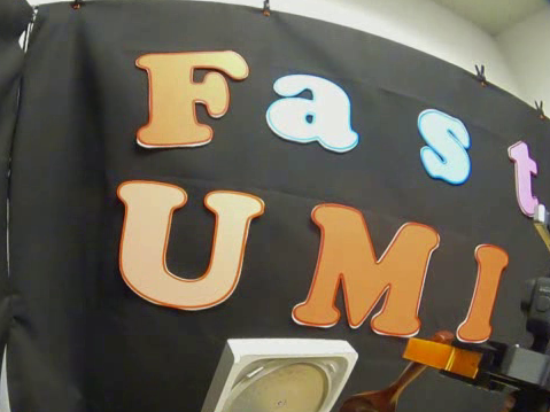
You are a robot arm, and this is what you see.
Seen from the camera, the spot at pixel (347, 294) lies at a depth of 841 mm.
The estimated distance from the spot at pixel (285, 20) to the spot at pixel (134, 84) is 506 mm.
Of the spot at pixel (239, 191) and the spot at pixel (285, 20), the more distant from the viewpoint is the spot at pixel (285, 20).
